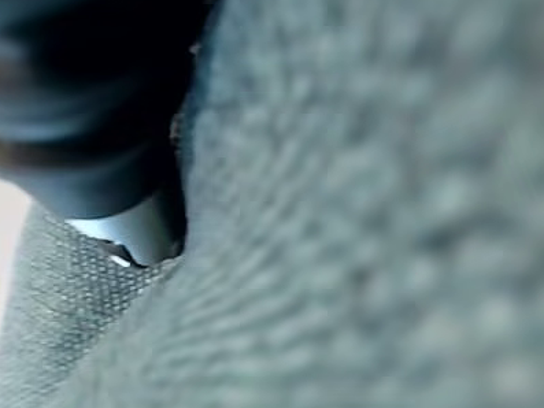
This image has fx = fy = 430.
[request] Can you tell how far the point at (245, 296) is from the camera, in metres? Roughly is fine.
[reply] 0.06 m.
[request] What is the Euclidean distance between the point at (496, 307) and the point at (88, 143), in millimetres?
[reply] 59 mm.
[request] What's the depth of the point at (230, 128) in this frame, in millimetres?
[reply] 71 mm.
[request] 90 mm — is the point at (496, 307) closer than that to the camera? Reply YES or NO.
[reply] YES.
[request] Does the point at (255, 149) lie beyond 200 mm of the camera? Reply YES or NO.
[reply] NO.
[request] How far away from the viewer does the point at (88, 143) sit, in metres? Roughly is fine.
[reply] 0.07 m.
